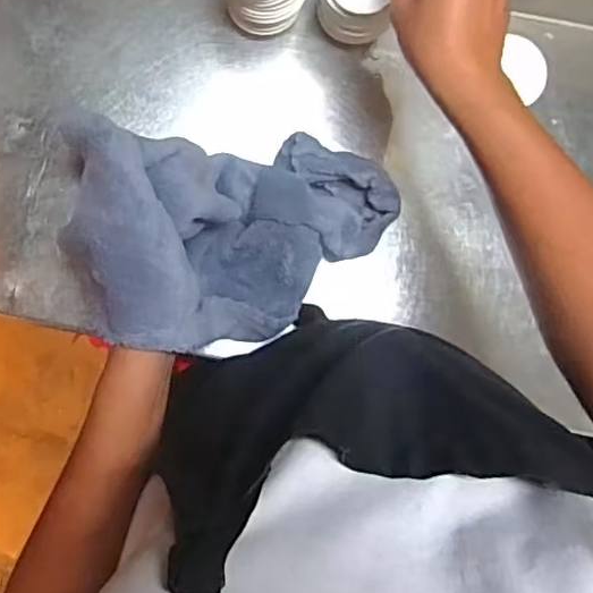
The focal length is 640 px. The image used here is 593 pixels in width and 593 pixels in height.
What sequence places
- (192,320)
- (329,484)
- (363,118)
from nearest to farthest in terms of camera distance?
1. (329,484)
2. (192,320)
3. (363,118)

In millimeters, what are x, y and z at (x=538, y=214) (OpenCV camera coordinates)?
(151, -55, 429)

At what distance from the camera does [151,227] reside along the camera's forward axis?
43.3 cm

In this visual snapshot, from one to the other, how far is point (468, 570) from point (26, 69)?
0.563 m

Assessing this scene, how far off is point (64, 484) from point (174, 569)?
20.3 centimetres

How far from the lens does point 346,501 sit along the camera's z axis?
0.320 m

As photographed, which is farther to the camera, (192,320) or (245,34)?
(245,34)

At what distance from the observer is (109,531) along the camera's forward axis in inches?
17.02

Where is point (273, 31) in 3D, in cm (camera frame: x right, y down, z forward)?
(-2.4, -26.5, 61.1)

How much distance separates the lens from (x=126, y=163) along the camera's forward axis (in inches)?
17.10

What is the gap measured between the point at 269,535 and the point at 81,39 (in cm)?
51.5

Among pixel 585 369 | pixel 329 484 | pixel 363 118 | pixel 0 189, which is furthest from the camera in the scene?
pixel 363 118

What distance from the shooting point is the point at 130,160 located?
0.439 metres

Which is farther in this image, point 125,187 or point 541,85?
point 541,85

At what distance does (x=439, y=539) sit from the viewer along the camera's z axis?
1.016ft

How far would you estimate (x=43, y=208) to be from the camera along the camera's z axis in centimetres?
59.9

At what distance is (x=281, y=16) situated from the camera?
57.9 cm

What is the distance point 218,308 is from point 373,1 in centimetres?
30.1

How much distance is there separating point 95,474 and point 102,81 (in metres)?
0.377

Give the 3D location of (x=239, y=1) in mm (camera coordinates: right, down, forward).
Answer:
(-53, -273, 560)

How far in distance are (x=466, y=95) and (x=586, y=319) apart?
0.169 meters

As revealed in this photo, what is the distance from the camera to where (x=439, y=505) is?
32.7 centimetres

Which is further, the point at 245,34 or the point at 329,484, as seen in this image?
the point at 245,34
